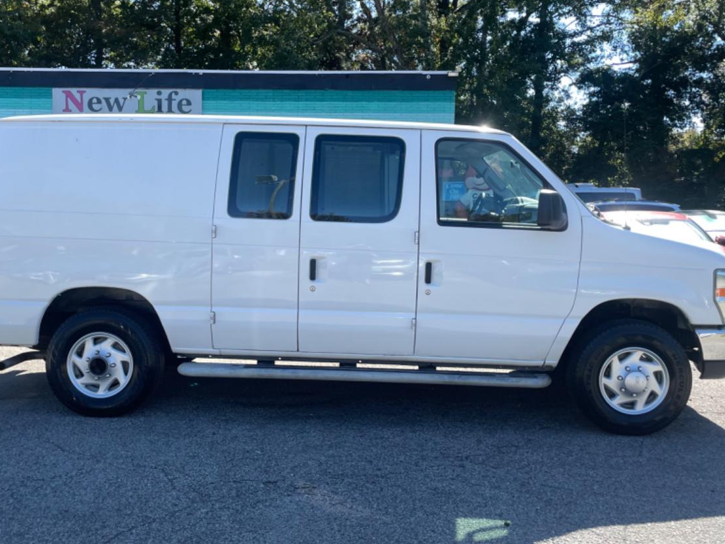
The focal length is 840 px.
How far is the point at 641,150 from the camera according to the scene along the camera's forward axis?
28.4 m

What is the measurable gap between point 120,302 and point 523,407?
332 cm

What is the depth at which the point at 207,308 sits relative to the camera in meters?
6.17

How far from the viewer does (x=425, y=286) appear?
19.9ft

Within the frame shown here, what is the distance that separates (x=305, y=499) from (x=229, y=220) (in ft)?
7.17

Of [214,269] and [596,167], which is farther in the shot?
[596,167]

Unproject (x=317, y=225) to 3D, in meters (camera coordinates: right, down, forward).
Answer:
(-0.32, -0.34, 6.10)

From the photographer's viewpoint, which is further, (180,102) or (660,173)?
(660,173)

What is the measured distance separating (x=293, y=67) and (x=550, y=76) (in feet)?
27.9

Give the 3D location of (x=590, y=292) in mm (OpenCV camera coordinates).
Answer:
(1628, 143, 6067)

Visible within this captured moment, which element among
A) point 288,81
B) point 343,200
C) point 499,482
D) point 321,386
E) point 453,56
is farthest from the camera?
point 453,56

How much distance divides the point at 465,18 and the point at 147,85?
12983 millimetres

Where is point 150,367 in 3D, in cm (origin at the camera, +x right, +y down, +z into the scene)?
(-157, 71, 622)

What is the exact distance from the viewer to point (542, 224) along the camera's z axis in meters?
5.93

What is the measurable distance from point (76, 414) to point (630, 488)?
400 cm

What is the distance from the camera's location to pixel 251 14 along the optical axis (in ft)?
91.2

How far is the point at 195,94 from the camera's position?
16479mm

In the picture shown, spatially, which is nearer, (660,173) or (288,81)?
(288,81)

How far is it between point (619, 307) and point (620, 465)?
1251mm

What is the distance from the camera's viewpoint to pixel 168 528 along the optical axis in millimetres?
4452

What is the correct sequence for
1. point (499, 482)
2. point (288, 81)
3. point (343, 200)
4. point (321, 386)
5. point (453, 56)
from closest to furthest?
point (499, 482) → point (343, 200) → point (321, 386) → point (288, 81) → point (453, 56)

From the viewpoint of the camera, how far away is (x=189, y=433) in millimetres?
6037

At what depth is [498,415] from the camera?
21.8 feet
